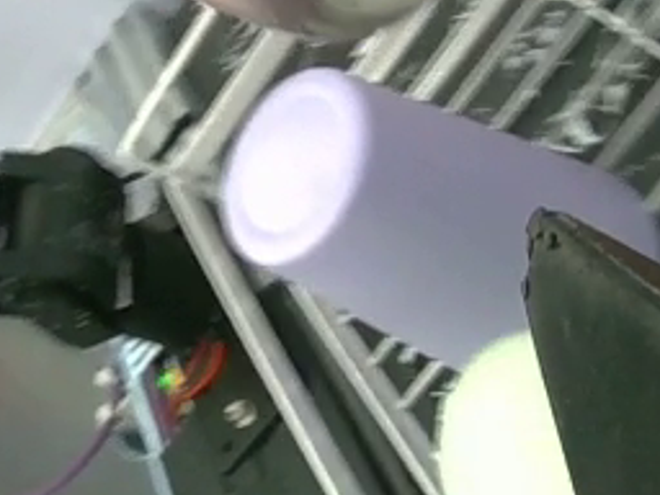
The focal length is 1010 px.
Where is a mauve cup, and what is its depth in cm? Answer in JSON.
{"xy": [367, 194], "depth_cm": 26.8}
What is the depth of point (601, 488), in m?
0.116
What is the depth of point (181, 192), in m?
0.621
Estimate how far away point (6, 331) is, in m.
0.772
